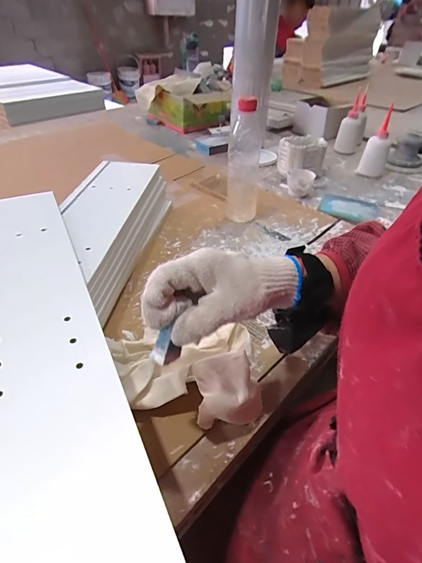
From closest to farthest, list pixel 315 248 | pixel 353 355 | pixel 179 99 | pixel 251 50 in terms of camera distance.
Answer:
pixel 353 355
pixel 315 248
pixel 251 50
pixel 179 99

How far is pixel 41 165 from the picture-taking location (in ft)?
3.16

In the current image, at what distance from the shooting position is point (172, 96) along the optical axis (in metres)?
1.13

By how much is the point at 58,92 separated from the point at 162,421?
6.570 ft

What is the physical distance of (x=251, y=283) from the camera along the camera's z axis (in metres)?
0.29

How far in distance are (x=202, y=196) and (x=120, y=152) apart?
49.5 centimetres

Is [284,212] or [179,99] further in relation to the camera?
[179,99]

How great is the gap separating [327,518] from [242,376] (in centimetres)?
13.5

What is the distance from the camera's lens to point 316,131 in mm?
1158

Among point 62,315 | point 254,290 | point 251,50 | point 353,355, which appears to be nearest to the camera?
point 353,355

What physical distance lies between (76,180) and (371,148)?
862 millimetres

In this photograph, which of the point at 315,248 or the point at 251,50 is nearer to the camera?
the point at 315,248

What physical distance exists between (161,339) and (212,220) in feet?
1.49

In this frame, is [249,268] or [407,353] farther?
[249,268]

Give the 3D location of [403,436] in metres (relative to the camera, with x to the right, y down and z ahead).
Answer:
(0.074, 0.060, 0.132)

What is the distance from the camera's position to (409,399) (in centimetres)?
13.4

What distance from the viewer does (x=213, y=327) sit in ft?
0.92

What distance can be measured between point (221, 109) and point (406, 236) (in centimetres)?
116.9

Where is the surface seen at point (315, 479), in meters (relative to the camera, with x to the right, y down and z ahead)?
(0.082, 0.155, 0.269)

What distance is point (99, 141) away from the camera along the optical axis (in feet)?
3.45

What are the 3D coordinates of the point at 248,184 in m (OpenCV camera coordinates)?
(0.074, -0.190, 0.676)

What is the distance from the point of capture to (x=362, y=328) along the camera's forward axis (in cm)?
17.9

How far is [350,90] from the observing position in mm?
1959
